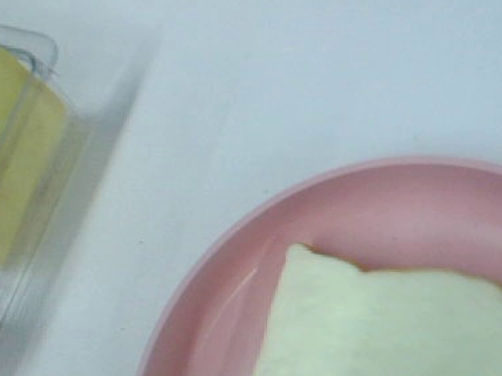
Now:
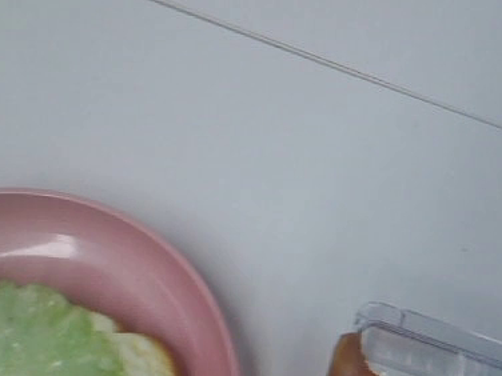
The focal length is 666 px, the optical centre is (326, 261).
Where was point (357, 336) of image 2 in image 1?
out of view
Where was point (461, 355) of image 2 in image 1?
out of view
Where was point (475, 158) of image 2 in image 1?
out of view
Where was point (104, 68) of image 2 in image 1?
[483, 0]
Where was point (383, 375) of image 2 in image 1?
out of view
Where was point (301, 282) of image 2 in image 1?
out of view
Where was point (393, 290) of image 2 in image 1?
out of view
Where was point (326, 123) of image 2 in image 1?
out of view
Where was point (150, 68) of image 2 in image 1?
out of view
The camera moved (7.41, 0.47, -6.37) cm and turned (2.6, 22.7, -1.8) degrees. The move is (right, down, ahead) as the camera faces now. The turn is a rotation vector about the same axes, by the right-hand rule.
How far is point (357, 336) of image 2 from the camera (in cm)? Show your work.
Same point in image 1: out of view, so can't triangulate
Depth ~ 27.0 cm
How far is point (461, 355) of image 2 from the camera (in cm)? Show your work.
Same point in image 1: out of view, so can't triangulate
Depth ~ 30.7 cm
